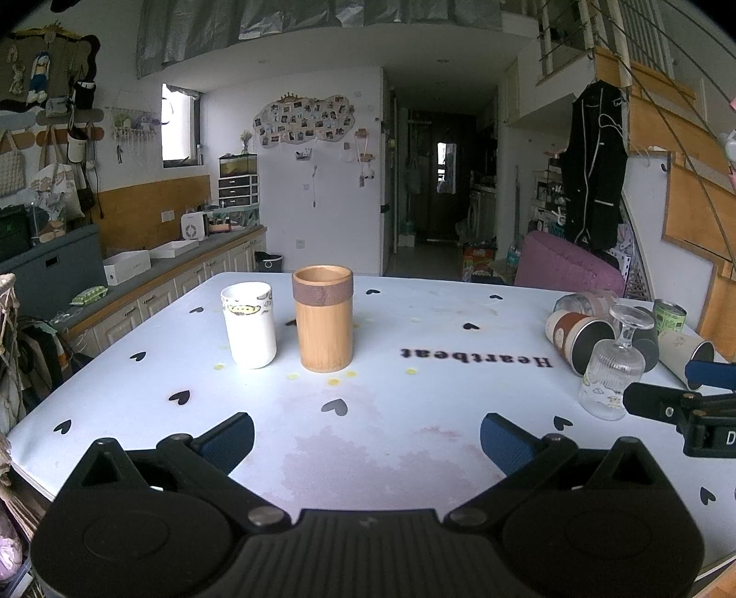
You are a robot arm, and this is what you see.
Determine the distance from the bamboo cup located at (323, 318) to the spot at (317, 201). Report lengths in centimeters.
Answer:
275.7
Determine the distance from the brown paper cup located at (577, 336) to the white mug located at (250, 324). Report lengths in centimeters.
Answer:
41.4
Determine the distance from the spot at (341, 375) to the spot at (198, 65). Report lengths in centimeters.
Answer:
273.4
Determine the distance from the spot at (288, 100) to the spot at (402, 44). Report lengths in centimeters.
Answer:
119.2
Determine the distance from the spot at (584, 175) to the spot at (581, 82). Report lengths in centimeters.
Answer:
45.7
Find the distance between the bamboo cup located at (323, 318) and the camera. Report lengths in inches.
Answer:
15.4
